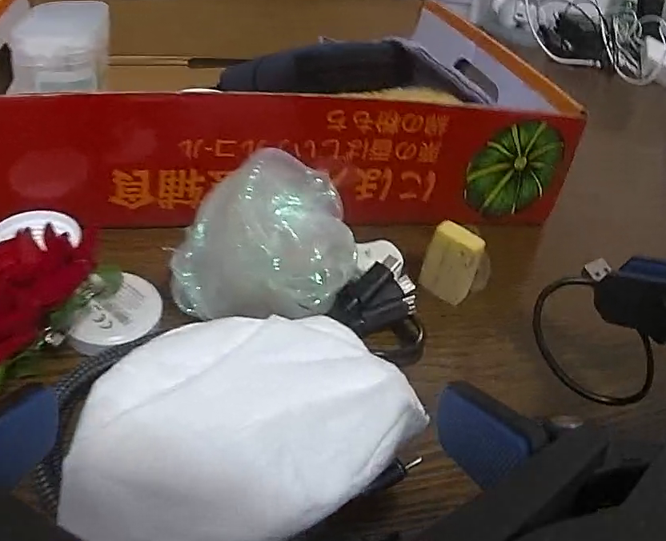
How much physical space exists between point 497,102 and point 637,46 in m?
0.50

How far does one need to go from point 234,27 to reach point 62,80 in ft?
0.69

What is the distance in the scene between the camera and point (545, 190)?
312 millimetres

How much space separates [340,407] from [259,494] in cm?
3.5

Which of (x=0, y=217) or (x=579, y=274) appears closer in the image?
(x=0, y=217)

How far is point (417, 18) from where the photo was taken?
460mm

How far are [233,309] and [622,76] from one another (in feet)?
2.17

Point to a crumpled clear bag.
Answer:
(266,238)

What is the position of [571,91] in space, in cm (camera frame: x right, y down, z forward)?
(25.1, -17.9, 56.6)

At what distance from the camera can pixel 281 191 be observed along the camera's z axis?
202 mm

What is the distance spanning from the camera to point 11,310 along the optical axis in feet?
0.55

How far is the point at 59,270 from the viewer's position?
173 millimetres

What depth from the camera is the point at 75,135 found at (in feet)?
0.74

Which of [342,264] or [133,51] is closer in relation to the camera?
[342,264]

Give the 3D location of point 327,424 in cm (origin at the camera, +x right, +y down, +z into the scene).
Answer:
(-0.1, 4.3, 16.2)

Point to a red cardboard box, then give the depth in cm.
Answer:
(227, 122), 23.9 cm

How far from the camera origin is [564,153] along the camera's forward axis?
0.979ft

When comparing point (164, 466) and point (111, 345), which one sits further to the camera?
point (111, 345)

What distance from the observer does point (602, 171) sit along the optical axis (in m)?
0.41
